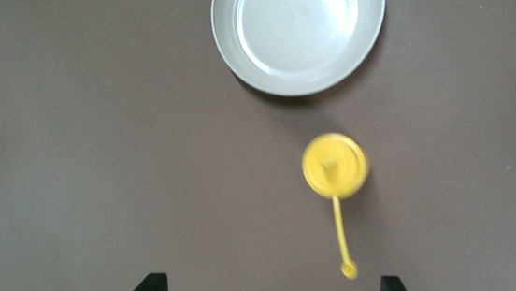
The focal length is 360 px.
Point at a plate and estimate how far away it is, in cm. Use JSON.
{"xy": [297, 0], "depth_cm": 41.5}
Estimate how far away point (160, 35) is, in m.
0.464
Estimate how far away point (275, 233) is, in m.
0.428
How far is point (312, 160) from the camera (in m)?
0.268
